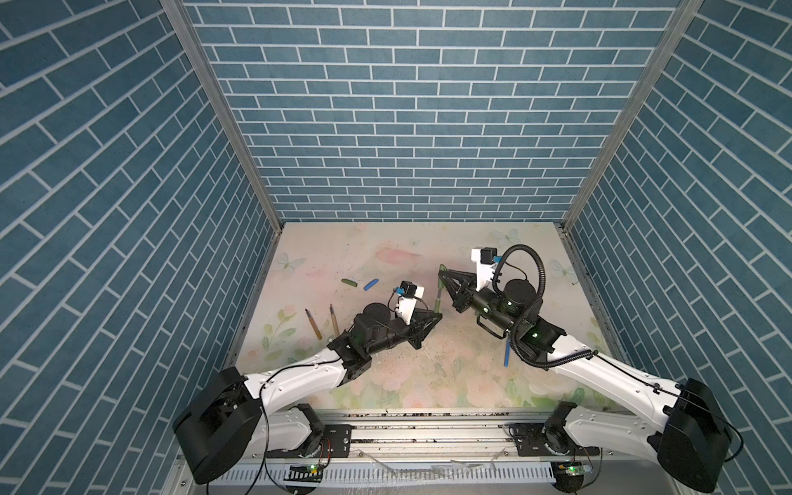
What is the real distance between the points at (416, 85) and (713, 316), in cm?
91.1
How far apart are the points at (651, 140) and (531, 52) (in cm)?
41.0
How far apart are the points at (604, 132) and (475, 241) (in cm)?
54.6
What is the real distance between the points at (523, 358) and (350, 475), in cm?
49.7
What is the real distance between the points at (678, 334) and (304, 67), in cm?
119.1
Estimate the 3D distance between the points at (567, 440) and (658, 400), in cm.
28.6
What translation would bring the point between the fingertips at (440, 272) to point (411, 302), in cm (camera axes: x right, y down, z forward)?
-6.9, 6.4, -4.2
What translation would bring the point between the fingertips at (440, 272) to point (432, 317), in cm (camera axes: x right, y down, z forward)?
-1.8, 10.9, 0.8
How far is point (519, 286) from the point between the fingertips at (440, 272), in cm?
19.9
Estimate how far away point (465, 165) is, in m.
1.055
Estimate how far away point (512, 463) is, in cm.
72.9
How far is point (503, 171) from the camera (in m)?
1.079
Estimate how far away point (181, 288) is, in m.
0.745
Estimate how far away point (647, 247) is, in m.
0.851
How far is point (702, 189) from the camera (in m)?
0.692
